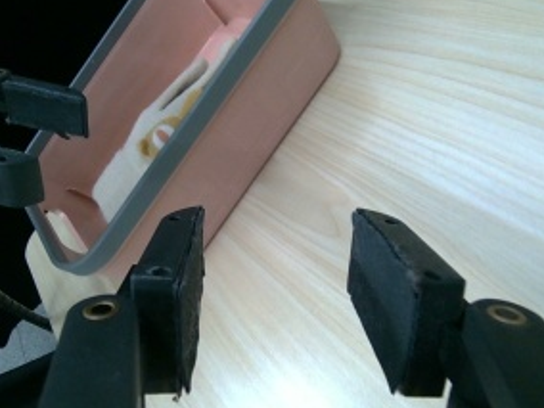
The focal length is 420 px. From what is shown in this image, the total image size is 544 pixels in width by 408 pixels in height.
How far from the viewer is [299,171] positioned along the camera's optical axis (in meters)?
0.31

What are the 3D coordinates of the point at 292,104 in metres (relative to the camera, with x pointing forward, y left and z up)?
(0.313, -0.014, 0.074)

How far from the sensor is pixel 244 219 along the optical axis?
1.042 feet

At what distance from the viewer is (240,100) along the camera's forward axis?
27.5cm

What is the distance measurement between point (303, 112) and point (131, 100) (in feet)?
0.63

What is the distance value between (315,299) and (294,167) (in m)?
0.10

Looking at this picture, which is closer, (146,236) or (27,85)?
(27,85)

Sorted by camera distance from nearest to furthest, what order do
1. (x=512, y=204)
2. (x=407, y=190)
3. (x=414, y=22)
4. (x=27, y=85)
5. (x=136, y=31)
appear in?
(x=27, y=85) → (x=512, y=204) → (x=407, y=190) → (x=414, y=22) → (x=136, y=31)

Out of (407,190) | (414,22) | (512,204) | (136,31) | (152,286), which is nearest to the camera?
(152,286)

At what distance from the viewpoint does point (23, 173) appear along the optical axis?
0.16 m

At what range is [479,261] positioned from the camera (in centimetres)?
22.0

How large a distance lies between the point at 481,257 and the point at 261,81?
0.554 feet

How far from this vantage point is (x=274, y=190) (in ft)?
1.03

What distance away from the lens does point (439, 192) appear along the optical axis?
0.809ft

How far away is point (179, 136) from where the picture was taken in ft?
0.83

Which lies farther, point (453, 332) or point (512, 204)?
point (512, 204)

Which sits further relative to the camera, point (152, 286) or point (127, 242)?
point (127, 242)

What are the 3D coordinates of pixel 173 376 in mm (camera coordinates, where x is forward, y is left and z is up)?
(72, 17, -30)

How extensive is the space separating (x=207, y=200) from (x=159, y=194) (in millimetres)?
43

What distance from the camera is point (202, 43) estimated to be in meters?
0.44

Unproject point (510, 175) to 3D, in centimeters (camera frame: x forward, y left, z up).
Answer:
(23.0, -12.5, 1.5)
